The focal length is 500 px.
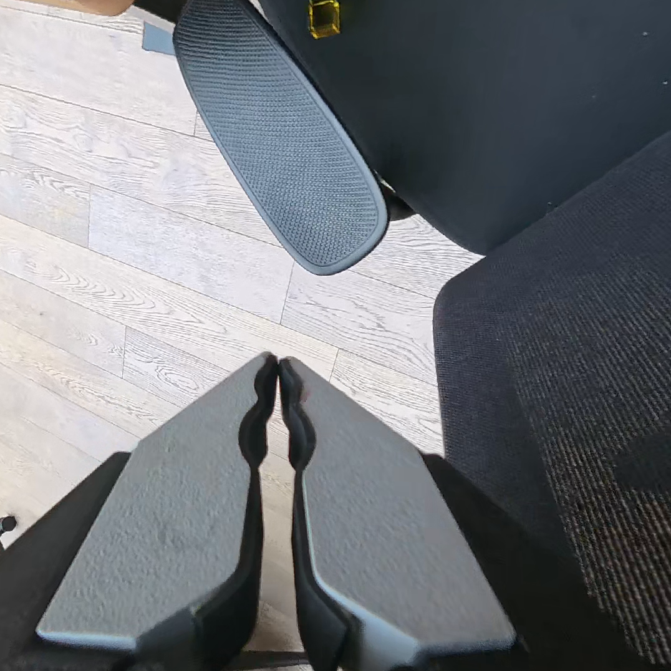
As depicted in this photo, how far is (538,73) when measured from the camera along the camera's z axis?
0.51 metres

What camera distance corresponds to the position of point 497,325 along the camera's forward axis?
0.29m

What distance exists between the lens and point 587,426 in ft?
0.63

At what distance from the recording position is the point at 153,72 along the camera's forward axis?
3.795 ft

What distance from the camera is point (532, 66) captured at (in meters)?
0.51

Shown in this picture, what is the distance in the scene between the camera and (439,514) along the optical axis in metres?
0.08

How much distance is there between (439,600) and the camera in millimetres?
66

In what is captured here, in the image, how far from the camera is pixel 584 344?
0.23 m

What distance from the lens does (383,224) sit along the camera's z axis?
0.42 metres
